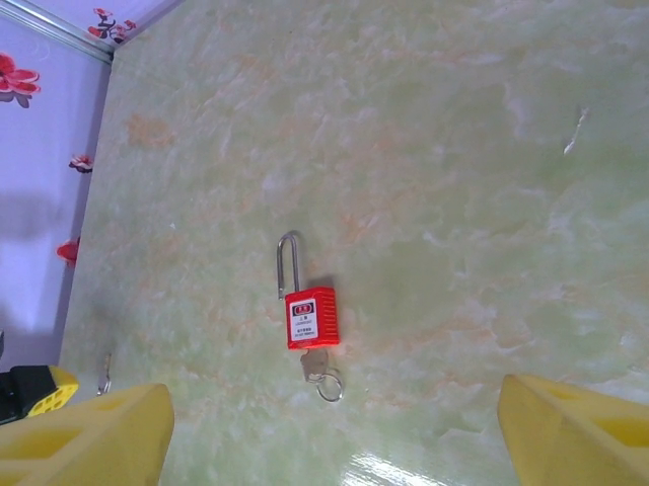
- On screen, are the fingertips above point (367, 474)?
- Yes.
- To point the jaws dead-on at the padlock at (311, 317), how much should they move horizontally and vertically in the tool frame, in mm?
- Left 14 mm, down 108 mm.
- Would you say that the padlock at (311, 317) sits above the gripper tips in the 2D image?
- Yes.
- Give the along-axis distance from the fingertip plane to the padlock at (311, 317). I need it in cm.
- 18.5 cm.
